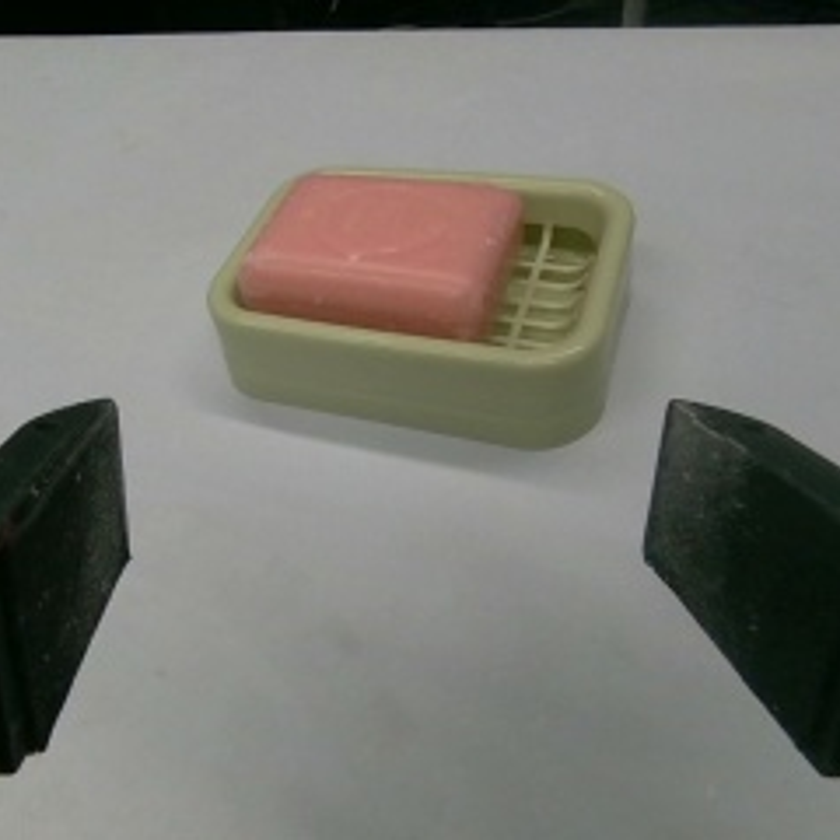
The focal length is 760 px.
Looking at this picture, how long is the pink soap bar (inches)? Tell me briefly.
Roughly 3.0 inches.
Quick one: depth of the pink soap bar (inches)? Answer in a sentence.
Its depth is about 8.6 inches.
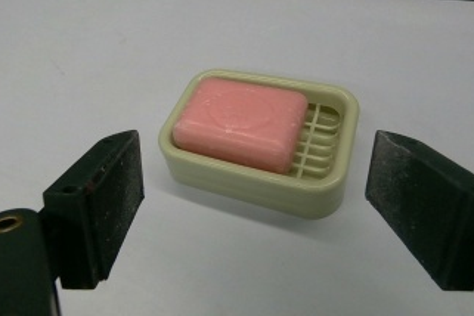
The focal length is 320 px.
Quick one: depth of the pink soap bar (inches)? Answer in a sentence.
Its depth is about 7.7 inches.
